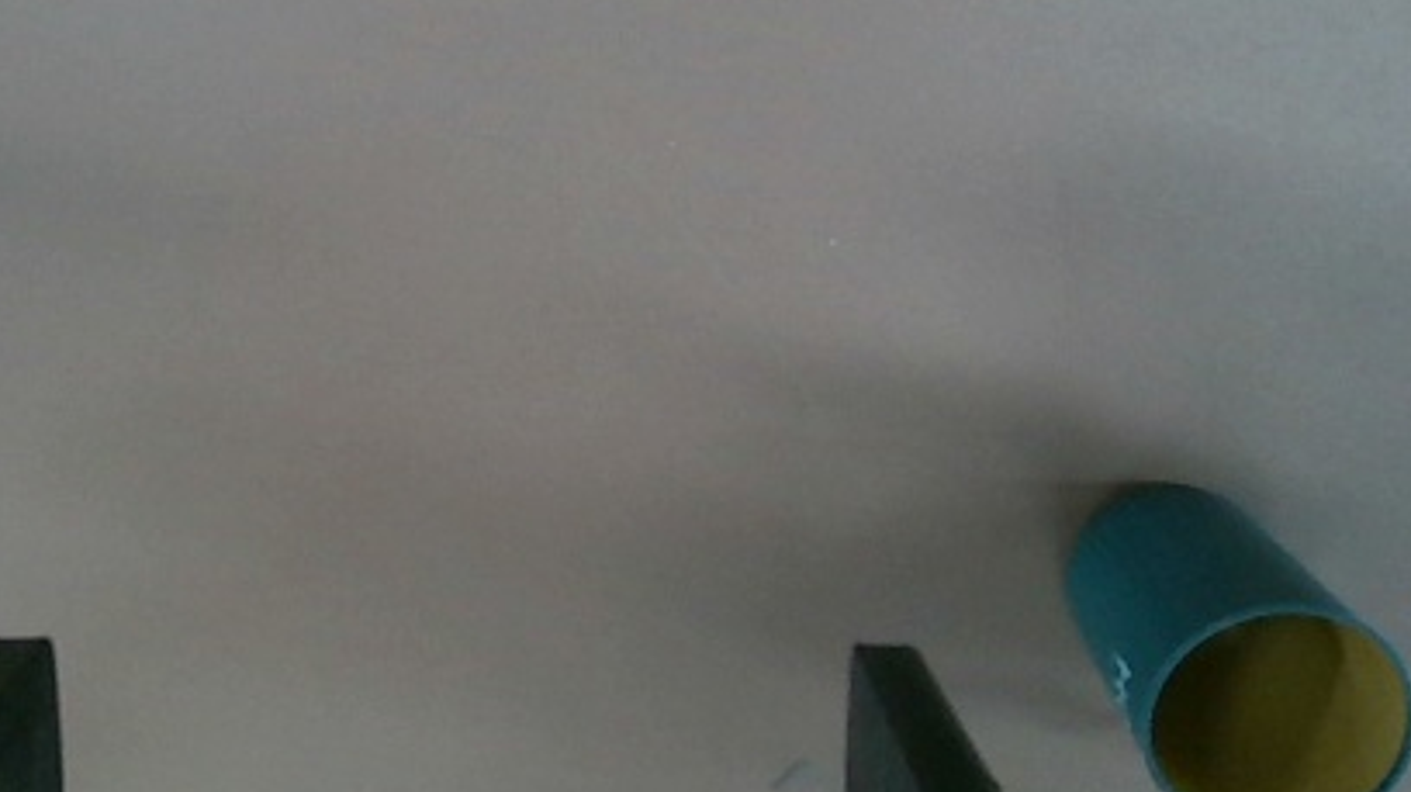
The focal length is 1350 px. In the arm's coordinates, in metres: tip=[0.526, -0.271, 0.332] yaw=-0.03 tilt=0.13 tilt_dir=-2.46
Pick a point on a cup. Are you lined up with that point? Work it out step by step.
Cup: pixel (1298, 683)
Where the gripper would land: (598, 222)
Offset right in the image: about 0.245 m
Offset up in the image: about -0.154 m
Image right, in the arm's axes = (cos(yaw), sin(yaw)) = (cos(-0.03), sin(-0.03)) = (1.000, -0.030)
Image up, in the arm's axes = (-sin(yaw), cos(yaw)) = (0.030, 1.000)
Move = offset right * image right + offset up * image up = 0.245 * (1.000, -0.030) + (-0.154) * (0.030, 1.000) = (0.240, -0.161) m
Goal = tip + move = (0.526, -0.271) + (0.240, -0.161) = (0.766, -0.432) m
Distance to move = sqrt(0.240^2 + (-0.161)^2) = 0.289 m
Lined up (within 0.02 m)? 0.289 >= 0.02, so no
